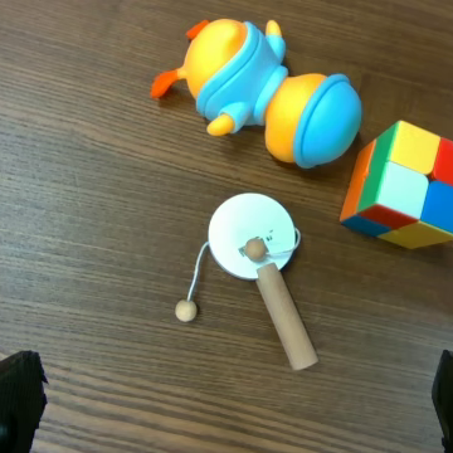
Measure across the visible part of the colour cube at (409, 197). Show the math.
Physical size ≈ 6.6 cm
Edges: (394, 243), (431, 133)
Size in pixels = sqrt((431 - 394)^2 + (243 - 133)^2) = 116 px
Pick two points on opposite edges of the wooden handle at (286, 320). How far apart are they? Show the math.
Physical size ≈ 5.8 cm
Edges: (263, 266), (306, 366)
Size in pixels = sqrt((306 - 263)^2 + (366 - 266)^2) = 109 px
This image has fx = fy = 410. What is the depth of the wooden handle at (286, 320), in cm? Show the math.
Depth = focal length * physical size / size in pixels = 410 * 5.8 / 109 = 21.8 cm
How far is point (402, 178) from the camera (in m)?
0.210
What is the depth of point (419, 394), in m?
0.241
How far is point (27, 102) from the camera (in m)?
0.240
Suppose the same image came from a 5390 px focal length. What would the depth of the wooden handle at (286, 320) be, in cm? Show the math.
Depth = focal length * physical size / size in pixels = 5390 * 5.8 / 109 = 286.8 cm
